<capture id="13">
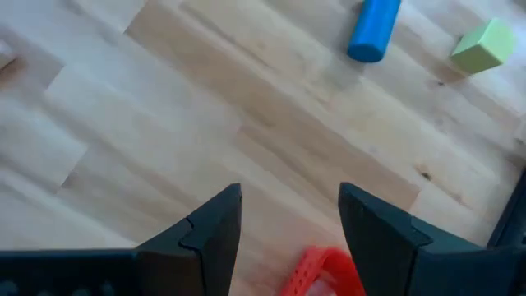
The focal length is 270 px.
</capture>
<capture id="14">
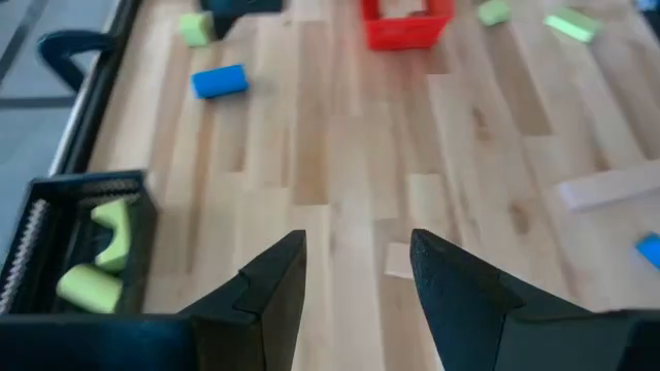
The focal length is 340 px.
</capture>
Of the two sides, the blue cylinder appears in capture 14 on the left.
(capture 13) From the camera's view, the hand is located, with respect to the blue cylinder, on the left.
